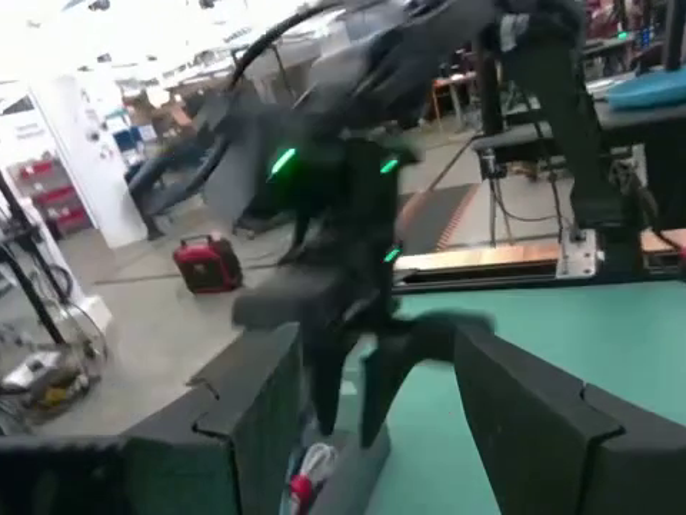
Along the camera's viewing axis, the spot at pixel <380, 186> is 12 inches out.
The picture puts the spot at pixel <406, 149> at a depth of 12 inches.
When the spot at pixel <596, 261> and the spot at pixel <435, 444> are compared by distance to the camera, the closer is the spot at pixel <435, 444>.
Of the spot at pixel <42, 399> and the spot at pixel <52, 296>, the camera is closer to the spot at pixel <42, 399>.
The direct distance between the spot at pixel <406, 149> and the spot at pixel <592, 346> works out to 17 inches.
The spot at pixel <592, 346> appears at a camera distance of 23 inches.
The distance from the spot at pixel <52, 296> to the spot at pixel <435, 444> is 126 inches.
